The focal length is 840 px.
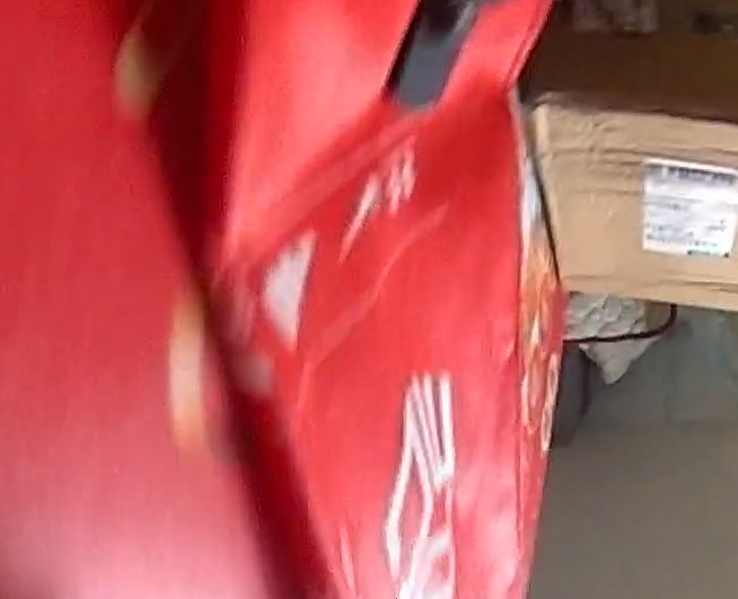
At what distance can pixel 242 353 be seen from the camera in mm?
199

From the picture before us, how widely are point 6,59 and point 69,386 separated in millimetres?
61

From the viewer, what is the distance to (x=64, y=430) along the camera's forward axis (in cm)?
14.7

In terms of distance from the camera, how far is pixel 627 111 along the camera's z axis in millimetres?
549

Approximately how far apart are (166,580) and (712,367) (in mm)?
1408

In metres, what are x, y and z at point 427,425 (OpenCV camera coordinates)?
(0.022, 0.047, 0.312)

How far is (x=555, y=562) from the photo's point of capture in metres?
1.468

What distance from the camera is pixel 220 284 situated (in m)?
0.191

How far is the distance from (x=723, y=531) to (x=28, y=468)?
60.13 inches

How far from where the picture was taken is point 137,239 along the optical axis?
167mm

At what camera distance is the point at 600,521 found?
1486 millimetres

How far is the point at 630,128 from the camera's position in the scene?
56.1cm

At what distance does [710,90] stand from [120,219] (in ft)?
1.612

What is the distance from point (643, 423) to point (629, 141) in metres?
1.066

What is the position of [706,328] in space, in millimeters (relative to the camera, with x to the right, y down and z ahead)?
(592, 30, 1393)

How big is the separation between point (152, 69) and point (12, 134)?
4.4cm

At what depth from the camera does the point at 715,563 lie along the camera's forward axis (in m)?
1.403

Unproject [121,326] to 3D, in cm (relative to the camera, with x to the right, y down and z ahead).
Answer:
(-4.9, 0.5, 16.4)
